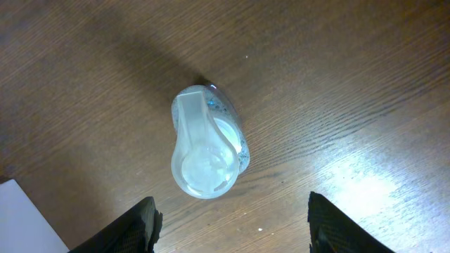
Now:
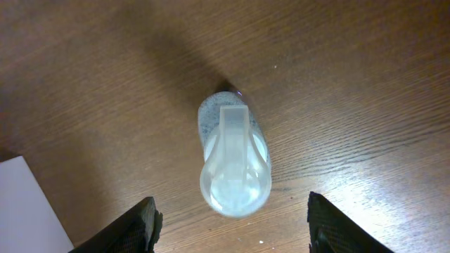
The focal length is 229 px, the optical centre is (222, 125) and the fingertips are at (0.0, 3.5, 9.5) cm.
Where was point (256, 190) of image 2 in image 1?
[224, 169]
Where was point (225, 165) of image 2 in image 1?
[191, 150]
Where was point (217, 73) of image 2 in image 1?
[192, 71]
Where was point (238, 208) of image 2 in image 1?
[211, 190]
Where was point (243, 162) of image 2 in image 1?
[207, 145]
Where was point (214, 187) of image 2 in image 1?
[185, 174]
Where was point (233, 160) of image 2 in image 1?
[198, 145]
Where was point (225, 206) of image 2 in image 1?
[199, 190]
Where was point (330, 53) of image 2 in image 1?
[297, 36]
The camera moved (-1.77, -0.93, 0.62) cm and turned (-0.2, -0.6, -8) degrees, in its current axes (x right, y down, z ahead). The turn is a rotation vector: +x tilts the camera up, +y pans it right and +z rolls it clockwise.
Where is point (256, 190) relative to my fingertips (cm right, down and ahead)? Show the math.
In image 1: (224, 169)
Lens distortion: small
Corrected for the turn = (224, 169) rotated by (0.2, 0.6, 8) degrees = (220, 168)
Disparity in x = 220 - 256 = -36 px
Pixels from centre = 220 - 222 = -2 px
Depth = (focal length · move right - pixels from centre · move ahead) / disparity = (229 · (-1.77) - (-2) · 0.62) / (-36) = (-405.33 - (-1.24)) / (-36) = -404.09 / (-36) = 11.2 cm
Right of the camera = (x - centre x) · depth / focal length = (256 - 222) · 11.2 / 229 = 1.7 cm
Down from the camera = (y - centre y) · depth / focal length = (190 - 125) · 11.2 / 229 = 3.2 cm
Offset = (right, down, depth) - fingertips = (1.7, 3.2, 11.2) - (0.0, 3.5, 9.5) = (1.7, -0.3, 1.7) cm
Is that point where the fingertips would close? no
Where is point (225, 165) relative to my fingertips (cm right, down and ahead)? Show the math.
In image 1: (191, 150)
Lens distortion: small
Corrected for the turn = (191, 150) rotated by (0.2, 0.6, 8) degrees = (190, 145)
Disparity in x = 190 - 225 = -35 px
Pixels from centre = 190 - 222 = -32 px
Depth = (focal length · move right - pixels from centre · move ahead) / disparity = (229 · (-1.77) - (-32) · 0.62) / (-35) = (-405.33 - (-19.84)) / (-35) = -385.49 / (-35) = 11.0 cm
Right of the camera = (x - centre x) · depth / focal length = (225 - 222) · 11.0 / 229 = 0.1 cm
Down from the camera = (y - centre y) · depth / focal length = (165 - 125) · 11.0 / 229 = 1.9 cm
Offset = (right, down, depth) - fingertips = (0.1, 1.9, 11.0) - (0.0, 3.5, 9.5) = (0.1, -1.6, 1.5) cm
Is that point where the fingertips would close? no
